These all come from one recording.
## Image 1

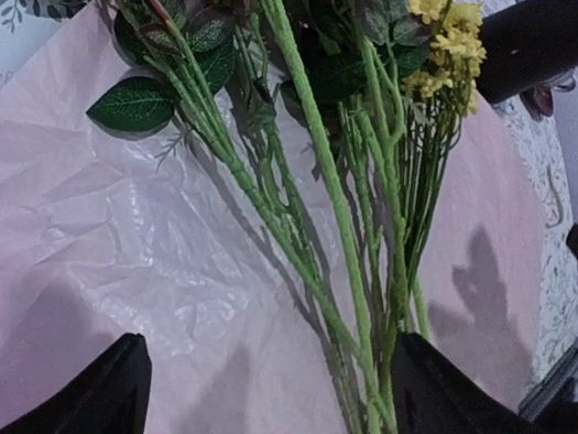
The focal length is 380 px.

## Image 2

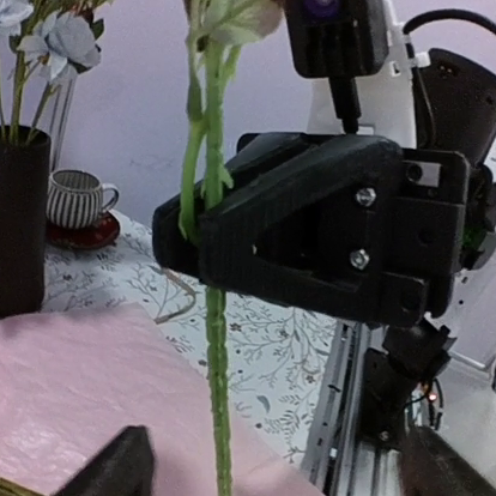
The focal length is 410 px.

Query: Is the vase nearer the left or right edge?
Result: left
